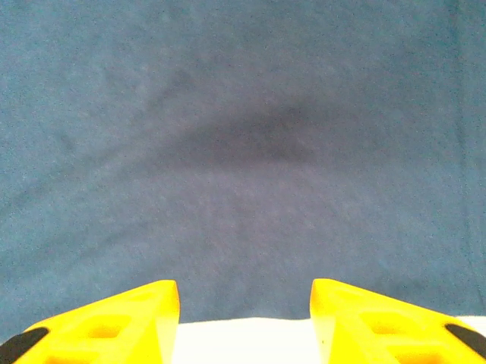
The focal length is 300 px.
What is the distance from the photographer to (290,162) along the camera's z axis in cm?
14.4

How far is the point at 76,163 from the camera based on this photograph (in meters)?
0.15

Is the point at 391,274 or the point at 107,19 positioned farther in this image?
the point at 391,274

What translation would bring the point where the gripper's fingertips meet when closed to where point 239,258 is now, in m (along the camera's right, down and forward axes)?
(-0.001, 0.005, 0.063)

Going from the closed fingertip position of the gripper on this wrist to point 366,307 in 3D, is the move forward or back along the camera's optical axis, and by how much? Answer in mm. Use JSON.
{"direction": "back", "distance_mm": 22}

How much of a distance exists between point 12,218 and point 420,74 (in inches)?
8.33

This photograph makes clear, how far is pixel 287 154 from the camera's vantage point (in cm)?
14.3

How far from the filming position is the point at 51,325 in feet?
0.21

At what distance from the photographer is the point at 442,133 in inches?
5.45

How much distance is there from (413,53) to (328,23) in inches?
1.59

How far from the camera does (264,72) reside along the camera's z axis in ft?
0.44

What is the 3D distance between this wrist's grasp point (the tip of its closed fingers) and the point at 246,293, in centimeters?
7.2

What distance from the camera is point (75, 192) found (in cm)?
15.0

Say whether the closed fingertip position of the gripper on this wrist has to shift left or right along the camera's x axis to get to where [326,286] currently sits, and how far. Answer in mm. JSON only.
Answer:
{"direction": "right", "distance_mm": 23}

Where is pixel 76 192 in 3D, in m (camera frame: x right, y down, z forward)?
(-0.082, 0.005, 0.150)

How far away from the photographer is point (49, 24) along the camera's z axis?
0.13 m

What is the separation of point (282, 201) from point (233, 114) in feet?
0.16

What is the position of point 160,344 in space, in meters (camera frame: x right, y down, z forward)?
(-0.020, 0.041, 0.076)

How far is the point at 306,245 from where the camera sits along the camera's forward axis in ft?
0.50

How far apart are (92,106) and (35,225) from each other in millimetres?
71

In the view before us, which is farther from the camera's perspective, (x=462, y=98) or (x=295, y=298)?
(x=295, y=298)

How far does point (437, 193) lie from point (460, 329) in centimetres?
10.2

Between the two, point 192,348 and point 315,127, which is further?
point 192,348

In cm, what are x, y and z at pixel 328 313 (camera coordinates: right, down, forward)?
(2.3, 3.4, 7.7)

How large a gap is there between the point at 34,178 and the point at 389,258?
0.611ft
